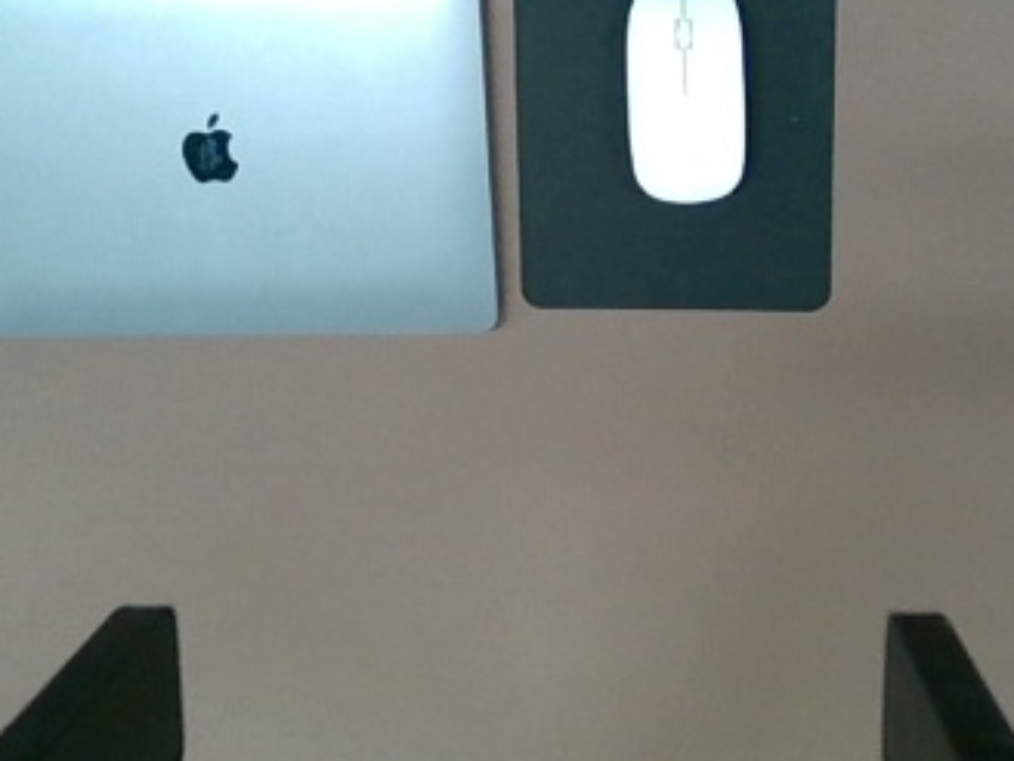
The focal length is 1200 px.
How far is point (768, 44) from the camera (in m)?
0.610
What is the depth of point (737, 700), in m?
0.682
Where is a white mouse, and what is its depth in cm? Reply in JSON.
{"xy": [681, 35], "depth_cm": 59.4}
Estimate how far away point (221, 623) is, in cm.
70.1
